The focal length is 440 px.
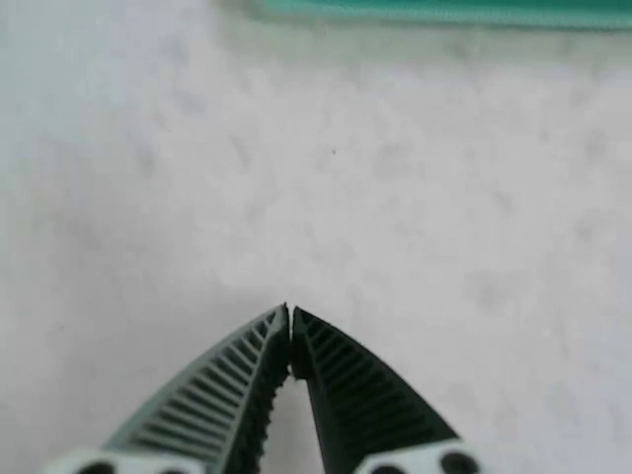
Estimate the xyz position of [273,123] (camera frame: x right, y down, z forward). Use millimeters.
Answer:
(-15, -40, 155)

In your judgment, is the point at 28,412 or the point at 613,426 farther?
the point at 28,412

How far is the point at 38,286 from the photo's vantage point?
165 mm

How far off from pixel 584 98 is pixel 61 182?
18.2cm

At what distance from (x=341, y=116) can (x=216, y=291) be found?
73mm

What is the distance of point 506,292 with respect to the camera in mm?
131

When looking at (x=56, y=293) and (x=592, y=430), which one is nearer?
(x=592, y=430)

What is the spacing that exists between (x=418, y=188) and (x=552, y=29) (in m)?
0.07

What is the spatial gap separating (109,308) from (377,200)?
0.331ft

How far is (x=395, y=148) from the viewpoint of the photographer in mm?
146

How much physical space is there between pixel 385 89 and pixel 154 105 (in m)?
0.09

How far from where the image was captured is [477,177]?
0.14 meters

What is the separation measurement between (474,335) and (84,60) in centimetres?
17.5

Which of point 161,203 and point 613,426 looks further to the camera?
point 161,203

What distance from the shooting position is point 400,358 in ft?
0.45

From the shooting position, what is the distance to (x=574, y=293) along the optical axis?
128mm

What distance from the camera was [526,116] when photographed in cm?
13.8

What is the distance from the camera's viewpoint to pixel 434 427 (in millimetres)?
86

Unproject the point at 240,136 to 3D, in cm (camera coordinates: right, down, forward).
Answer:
(-2.7, -3.6, 15.7)

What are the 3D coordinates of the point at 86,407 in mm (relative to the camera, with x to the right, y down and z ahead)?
(-79, 58, 154)

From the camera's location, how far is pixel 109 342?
0.16 m
